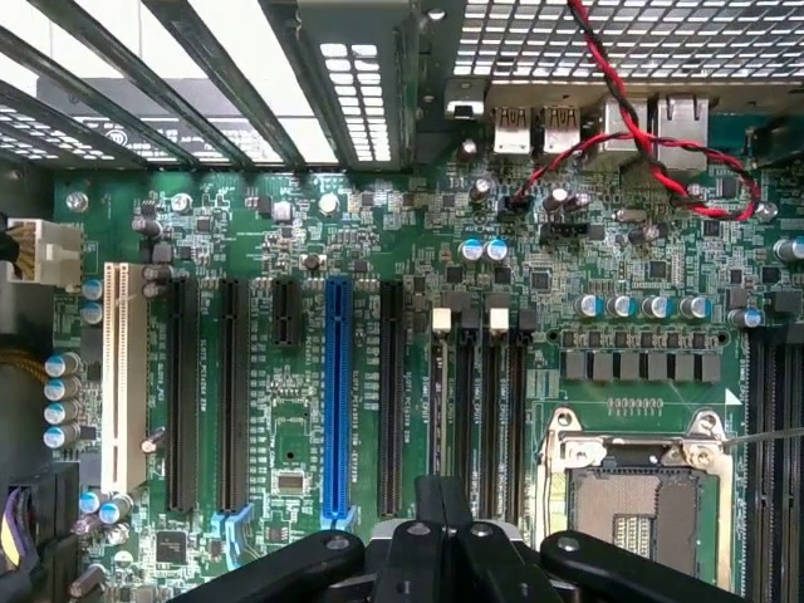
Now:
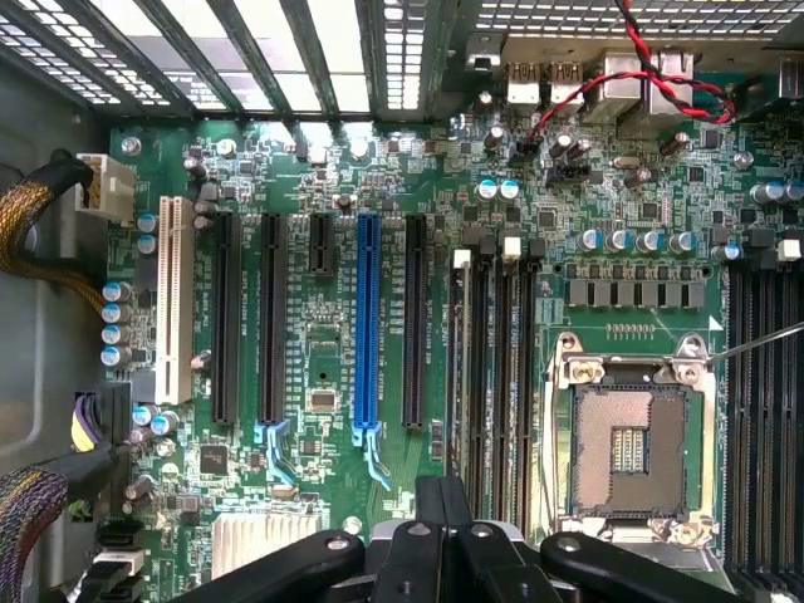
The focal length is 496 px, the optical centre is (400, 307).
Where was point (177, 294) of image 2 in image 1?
[125, 369]
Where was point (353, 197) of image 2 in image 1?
[322, 257]
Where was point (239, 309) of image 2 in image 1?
[197, 383]
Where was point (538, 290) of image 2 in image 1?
[530, 361]
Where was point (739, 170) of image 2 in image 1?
[761, 222]
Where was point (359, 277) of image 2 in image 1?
[328, 348]
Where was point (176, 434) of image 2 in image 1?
[130, 518]
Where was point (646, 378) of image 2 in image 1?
[653, 460]
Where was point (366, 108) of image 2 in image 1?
[334, 159]
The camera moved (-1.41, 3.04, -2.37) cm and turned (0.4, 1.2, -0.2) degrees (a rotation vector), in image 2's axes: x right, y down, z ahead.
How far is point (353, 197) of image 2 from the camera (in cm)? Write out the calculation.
Same point in image 1: (322, 257)
Lens distortion: small
With the camera's turn undone = (322, 257) rotated by (-0.4, -1.2, 0.2) degrees = (312, 260)
Disparity in y = 260 - 197 = 63 px
Pixels from centre = 260 - 307 = -47 px
Depth = (focal length * move down - pixels from centre * move ahead) / disparity = (496 * 3.04 - (-47) * (-2.37)) / 63 = (1507.84 - 111.39) / 63 = 1396.45 / 63 = 22.2 cm
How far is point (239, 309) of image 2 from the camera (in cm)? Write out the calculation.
Same point in image 1: (197, 383)
Lens distortion: small
With the camera's turn undone = (197, 383) rotated by (-0.4, -1.2, 0.2) degrees = (184, 387)
Disparity in y = 387 - 309 = 78 px
Pixels from centre = 387 - 307 = 80 px
Depth = (focal length * move down - pixels from centre * move ahead) / disparity = (496 * 3.04 - 80 * (-2.37)) / 78 = (1507.84 - (-189.6)) / 78 = 1697.44 / 78 = 21.8 cm
